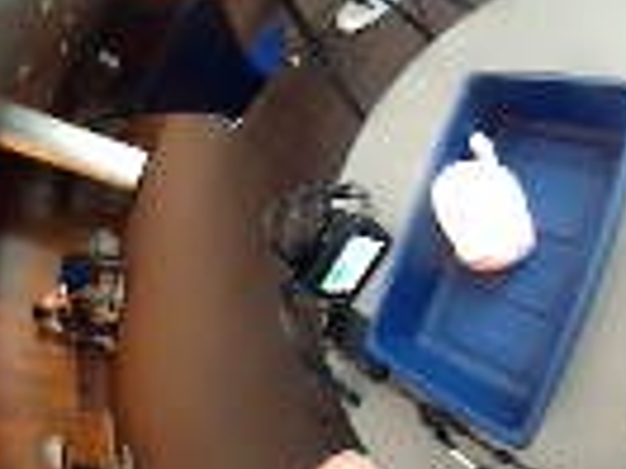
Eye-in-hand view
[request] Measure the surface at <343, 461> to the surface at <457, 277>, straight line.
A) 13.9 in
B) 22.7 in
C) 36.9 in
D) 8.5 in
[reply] A) 13.9 in
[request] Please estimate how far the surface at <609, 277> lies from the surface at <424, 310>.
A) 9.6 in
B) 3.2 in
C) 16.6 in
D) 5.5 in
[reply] A) 9.6 in
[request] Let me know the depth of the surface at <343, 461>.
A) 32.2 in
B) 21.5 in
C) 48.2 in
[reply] B) 21.5 in
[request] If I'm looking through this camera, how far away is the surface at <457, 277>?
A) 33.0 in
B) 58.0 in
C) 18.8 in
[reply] C) 18.8 in
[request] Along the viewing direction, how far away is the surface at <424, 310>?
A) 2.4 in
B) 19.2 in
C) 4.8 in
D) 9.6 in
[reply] B) 19.2 in
